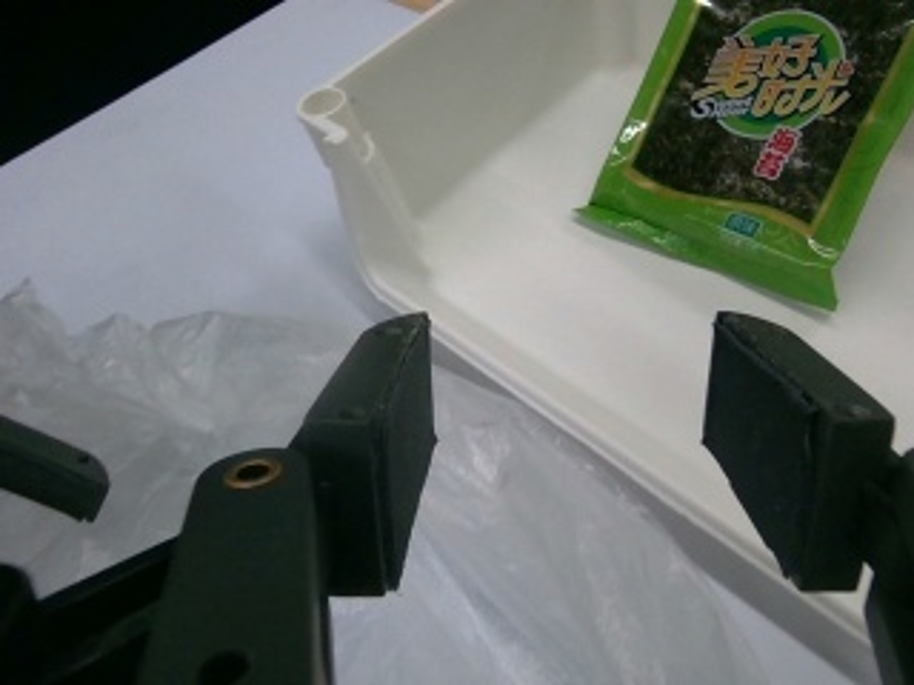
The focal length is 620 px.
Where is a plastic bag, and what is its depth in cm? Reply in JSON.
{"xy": [552, 595], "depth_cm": 19.3}
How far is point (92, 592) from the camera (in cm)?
6.1
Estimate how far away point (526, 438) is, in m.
0.224
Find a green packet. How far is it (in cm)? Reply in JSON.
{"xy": [784, 84], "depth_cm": 24.1}
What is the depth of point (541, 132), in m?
0.322
